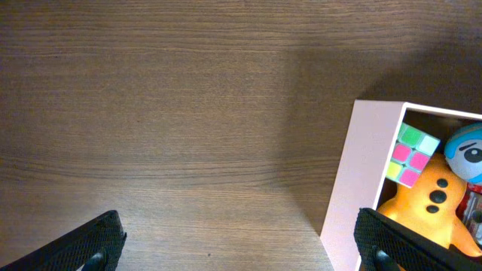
Q: the depth at the cube located at 410,153?
[A] 16 centimeters
[B] 59 centimeters
[C] 38 centimeters
[D] 24 centimeters
A: D
Q: For alignment with the cube located at 410,153, what lateral step should the arm take?
[A] left: 17 centimeters
[B] right: 17 centimeters
A: B
